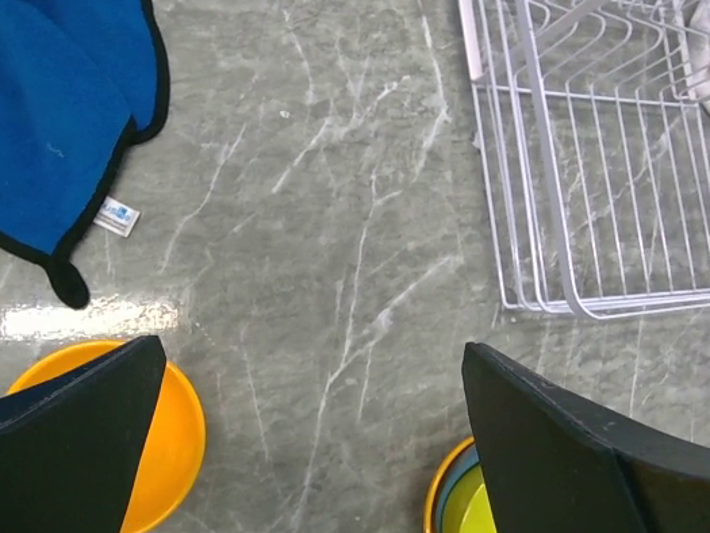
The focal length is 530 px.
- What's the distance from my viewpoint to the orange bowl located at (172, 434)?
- ~0.316 m.
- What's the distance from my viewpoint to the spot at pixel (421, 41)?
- ~0.486 m.
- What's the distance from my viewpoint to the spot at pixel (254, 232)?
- ~0.395 m.
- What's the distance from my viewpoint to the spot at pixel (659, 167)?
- ~0.561 m.
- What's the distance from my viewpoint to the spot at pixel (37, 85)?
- ~0.331 m.
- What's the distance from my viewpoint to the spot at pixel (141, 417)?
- ~0.130 m.
